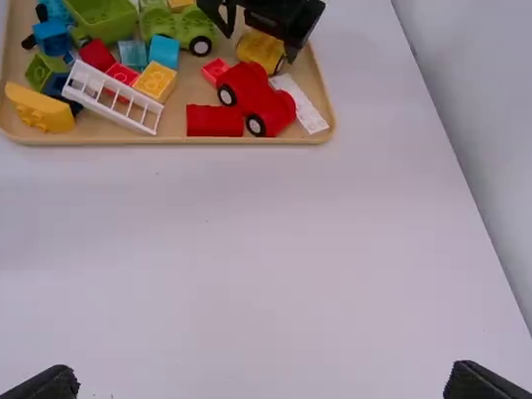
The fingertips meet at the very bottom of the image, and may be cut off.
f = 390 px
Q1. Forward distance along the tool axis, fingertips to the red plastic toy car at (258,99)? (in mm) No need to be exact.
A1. 405 mm

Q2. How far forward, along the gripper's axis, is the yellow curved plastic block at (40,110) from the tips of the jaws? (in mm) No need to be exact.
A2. 323 mm

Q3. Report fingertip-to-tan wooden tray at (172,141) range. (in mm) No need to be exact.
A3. 375 mm

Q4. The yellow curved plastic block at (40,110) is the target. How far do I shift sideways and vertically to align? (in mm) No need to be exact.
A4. 219 mm left and 25 mm up

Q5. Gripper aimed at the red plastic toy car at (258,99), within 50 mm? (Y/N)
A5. Y

